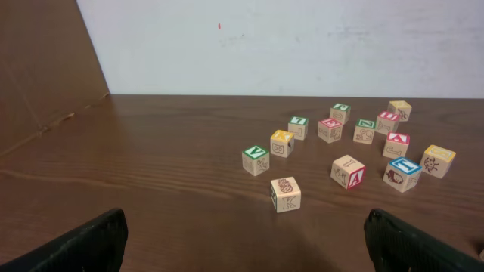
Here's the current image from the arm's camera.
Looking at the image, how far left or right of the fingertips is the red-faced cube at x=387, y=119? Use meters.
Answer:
right by 0.249
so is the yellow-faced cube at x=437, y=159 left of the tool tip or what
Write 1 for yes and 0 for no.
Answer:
0
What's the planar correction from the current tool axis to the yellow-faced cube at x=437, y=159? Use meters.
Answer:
right by 0.261; down by 0.099
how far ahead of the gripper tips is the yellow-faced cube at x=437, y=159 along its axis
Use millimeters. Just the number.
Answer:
211
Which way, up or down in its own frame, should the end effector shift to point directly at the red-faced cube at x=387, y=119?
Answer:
down
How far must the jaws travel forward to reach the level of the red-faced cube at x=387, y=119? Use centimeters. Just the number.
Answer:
32.2
